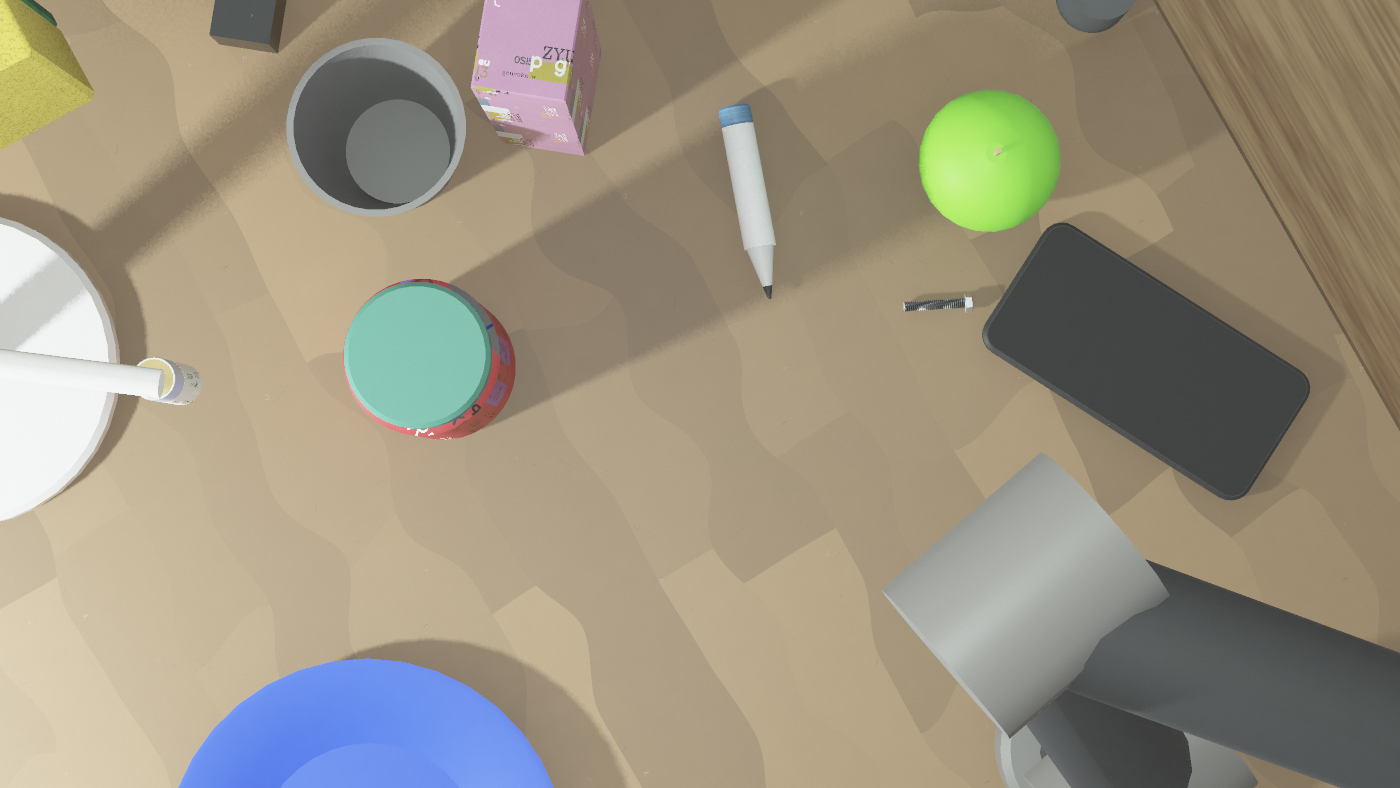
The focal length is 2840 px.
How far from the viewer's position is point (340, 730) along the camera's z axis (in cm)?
128.8

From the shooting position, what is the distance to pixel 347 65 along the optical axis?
1233 mm

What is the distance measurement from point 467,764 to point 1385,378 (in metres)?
0.903

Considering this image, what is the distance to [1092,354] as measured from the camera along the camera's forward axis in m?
1.292

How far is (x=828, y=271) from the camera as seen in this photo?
1.302m

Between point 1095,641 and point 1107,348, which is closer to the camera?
point 1095,641

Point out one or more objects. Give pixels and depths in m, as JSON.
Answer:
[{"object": "marker", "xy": [749, 190], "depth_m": 1.288}, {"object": "phone", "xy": [1146, 361], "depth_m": 1.292}]

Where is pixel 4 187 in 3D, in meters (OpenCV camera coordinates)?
(-0.319, -0.095, 1.304)

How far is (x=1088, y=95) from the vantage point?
1.304 m

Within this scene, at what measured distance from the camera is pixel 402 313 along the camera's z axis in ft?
3.854

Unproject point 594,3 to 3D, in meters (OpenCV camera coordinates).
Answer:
(-0.048, -0.179, 1.306)

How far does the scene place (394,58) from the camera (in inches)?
48.54

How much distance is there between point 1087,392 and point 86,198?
466 millimetres

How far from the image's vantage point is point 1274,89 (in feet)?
6.443

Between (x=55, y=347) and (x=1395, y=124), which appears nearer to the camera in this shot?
(x=55, y=347)

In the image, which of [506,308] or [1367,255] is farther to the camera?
[1367,255]

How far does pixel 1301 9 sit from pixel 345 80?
3.036 feet

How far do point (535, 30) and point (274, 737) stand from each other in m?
0.362
